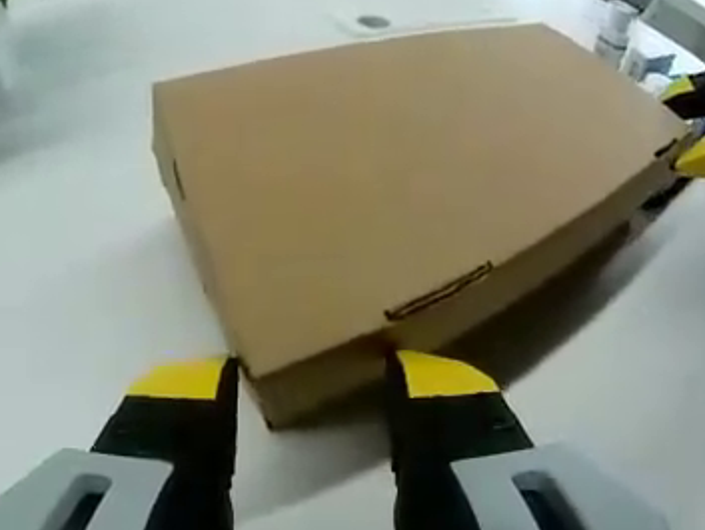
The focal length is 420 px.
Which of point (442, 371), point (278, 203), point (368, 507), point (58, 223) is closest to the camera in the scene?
point (442, 371)

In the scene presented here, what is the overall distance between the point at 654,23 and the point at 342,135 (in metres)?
2.547

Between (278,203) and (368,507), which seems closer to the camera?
(278,203)

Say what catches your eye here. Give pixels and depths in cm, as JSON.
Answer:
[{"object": "box", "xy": [406, 191], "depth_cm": 14.8}]

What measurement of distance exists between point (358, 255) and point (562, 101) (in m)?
0.158

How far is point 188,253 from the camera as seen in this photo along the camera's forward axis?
0.758ft

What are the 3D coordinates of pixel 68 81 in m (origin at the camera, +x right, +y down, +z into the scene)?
(-0.286, -0.174, 0.327)

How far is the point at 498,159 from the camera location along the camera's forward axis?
0.164 metres

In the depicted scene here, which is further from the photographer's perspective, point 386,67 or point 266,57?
point 266,57

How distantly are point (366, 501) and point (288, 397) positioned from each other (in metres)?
0.082

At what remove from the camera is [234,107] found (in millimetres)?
168

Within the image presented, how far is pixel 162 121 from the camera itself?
0.164 meters

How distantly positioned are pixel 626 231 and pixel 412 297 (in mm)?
245

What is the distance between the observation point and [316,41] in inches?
15.79

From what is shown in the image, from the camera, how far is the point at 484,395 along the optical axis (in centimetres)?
9.3

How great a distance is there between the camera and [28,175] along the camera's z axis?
0.249 meters

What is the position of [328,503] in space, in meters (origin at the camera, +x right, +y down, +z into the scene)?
(-0.007, 0.105, 0.164)

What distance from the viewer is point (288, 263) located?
0.126 meters
